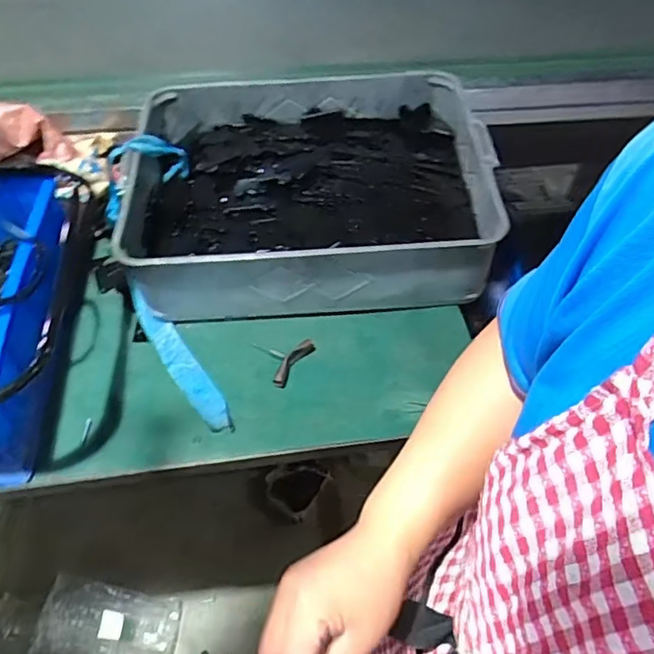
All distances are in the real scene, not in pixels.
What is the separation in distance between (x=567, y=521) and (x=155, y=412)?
1.867ft

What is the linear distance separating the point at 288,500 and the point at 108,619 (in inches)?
16.04

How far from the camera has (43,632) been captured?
105.3cm

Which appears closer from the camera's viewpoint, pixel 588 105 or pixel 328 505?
pixel 588 105

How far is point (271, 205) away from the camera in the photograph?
34.96 inches

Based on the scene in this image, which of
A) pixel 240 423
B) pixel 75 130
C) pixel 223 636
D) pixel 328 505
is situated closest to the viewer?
pixel 240 423

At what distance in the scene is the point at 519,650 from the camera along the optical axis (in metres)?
0.28

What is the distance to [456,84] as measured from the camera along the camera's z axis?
3.052 feet

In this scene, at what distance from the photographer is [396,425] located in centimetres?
71.5

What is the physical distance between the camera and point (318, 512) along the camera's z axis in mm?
1299

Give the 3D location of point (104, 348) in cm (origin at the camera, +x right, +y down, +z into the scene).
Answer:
(-29.6, 2.9, 79.3)

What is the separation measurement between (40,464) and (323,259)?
407 millimetres

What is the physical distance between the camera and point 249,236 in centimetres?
86.8

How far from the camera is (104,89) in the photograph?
98.6 cm

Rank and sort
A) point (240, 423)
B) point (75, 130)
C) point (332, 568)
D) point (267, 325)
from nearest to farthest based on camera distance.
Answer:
point (332, 568)
point (240, 423)
point (267, 325)
point (75, 130)

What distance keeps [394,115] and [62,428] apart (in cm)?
66.6

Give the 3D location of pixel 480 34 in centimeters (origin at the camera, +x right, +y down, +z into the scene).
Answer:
(28.6, -54.5, 111.3)

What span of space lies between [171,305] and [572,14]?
0.99 m

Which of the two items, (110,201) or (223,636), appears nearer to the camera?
(110,201)

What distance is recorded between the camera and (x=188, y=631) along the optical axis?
45.73 inches

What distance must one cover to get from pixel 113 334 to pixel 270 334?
8.22 inches

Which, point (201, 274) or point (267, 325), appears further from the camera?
point (267, 325)

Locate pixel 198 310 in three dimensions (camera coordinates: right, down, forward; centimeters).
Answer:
(-17.2, -2.2, 79.8)
